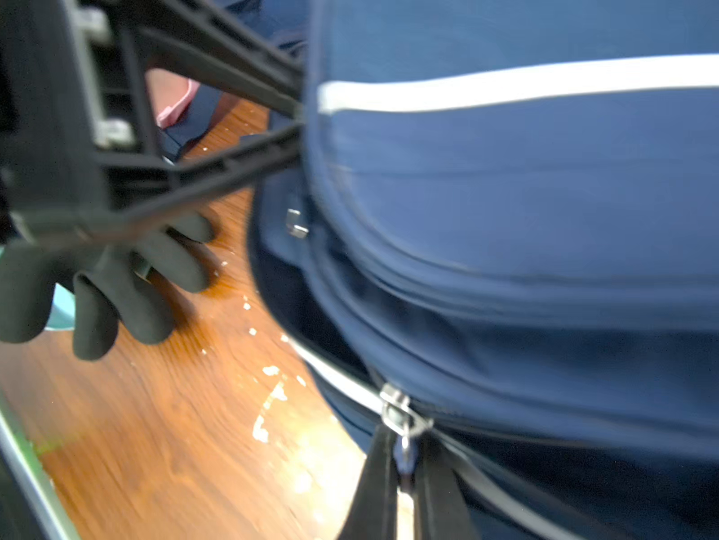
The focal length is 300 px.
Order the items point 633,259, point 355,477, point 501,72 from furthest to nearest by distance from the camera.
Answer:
point 355,477
point 501,72
point 633,259

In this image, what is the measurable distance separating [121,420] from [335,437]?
0.165m

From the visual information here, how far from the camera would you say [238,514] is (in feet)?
0.629

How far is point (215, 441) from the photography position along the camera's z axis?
0.213 m

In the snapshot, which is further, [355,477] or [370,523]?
[355,477]

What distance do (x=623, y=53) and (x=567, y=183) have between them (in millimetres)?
43

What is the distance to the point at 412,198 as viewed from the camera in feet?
0.232

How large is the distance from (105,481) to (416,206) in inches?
11.25

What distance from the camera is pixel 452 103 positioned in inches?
3.10

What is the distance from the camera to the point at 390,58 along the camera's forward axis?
3.42 inches

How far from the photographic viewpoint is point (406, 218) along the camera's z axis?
70mm

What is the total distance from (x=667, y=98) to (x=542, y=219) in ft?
0.154

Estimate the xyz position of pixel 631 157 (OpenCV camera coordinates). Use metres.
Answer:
(0.062, -0.024, 0.065)

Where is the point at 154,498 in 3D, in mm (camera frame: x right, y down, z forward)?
(-134, 140, 210)

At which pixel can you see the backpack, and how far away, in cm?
(556, 187), 6.5 cm

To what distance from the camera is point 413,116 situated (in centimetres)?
8.1

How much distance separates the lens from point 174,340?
0.254 meters
